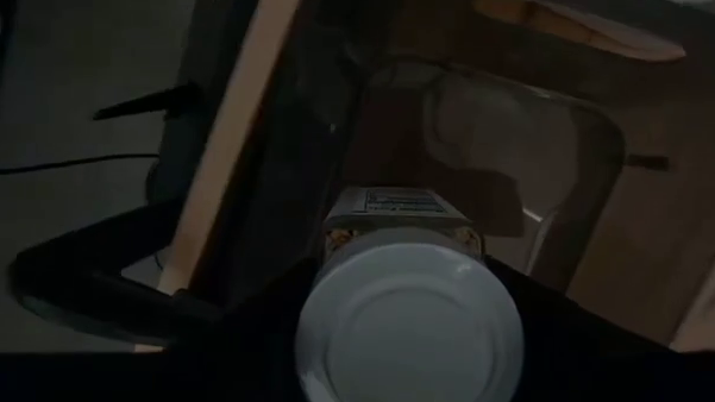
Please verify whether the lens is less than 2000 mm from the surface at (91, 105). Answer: Yes.
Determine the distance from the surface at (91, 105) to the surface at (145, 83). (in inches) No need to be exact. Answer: My estimate is 7 in.
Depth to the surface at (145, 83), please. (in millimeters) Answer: About 997 mm from the camera.
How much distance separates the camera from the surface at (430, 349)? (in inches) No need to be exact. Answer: Roughly 3 in.
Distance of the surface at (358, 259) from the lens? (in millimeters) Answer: Around 71 mm.
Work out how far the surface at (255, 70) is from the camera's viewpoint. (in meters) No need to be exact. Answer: Approximately 0.16 m.
